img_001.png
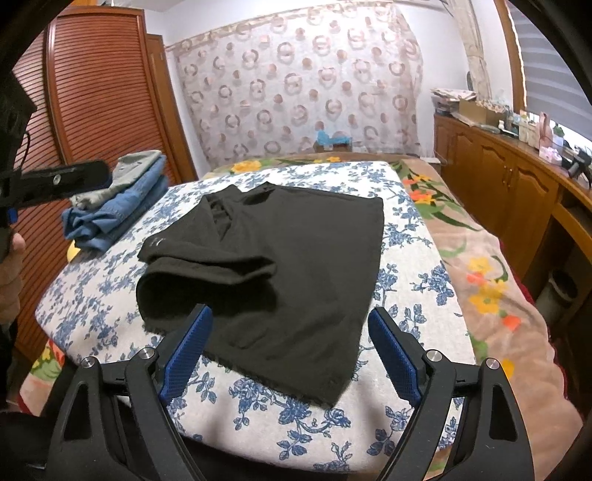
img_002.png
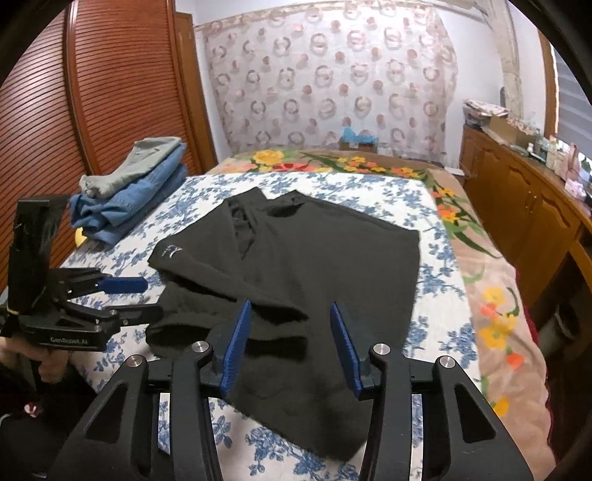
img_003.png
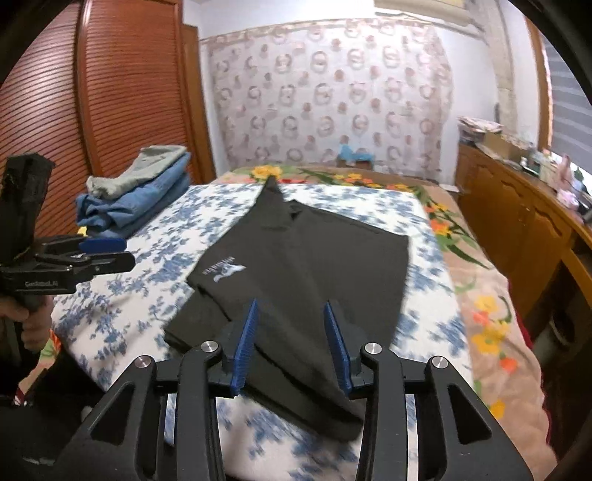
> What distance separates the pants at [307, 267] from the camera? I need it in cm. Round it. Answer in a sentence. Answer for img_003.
It's 25 centimeters away.
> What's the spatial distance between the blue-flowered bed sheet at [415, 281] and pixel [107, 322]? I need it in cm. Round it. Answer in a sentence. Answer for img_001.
I get 34 centimeters.
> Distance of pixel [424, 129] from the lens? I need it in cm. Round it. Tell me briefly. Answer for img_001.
Close to 166 centimeters.
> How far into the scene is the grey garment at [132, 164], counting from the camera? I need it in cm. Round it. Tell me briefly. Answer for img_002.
Approximately 41 centimeters.
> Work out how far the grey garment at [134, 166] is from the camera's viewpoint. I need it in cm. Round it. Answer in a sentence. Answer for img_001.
That's 44 centimeters.
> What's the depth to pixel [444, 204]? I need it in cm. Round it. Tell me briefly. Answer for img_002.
Roughly 78 centimeters from the viewpoint.
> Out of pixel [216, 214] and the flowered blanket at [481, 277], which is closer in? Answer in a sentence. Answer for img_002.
Pixel [216, 214] is closer to the camera.
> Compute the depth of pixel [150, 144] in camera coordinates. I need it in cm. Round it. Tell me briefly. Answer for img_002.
Approximately 43 centimeters.
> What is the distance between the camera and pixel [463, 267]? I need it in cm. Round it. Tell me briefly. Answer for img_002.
52 centimeters.
